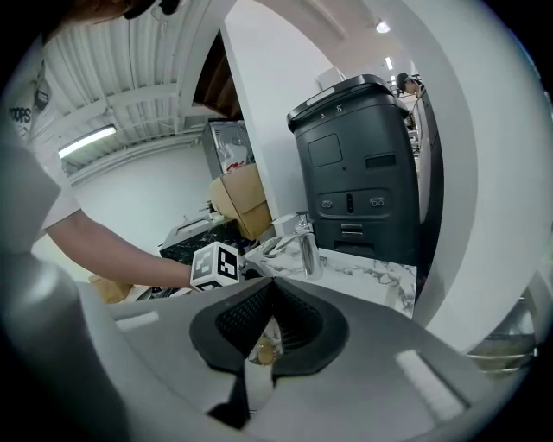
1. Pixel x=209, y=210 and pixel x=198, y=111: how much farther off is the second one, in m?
0.66 m
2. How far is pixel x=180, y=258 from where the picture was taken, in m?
0.63 m
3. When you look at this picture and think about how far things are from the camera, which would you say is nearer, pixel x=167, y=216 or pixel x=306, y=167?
Pixel x=306, y=167
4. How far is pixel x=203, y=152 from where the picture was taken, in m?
2.92 m
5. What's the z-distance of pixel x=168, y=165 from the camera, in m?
2.45 m
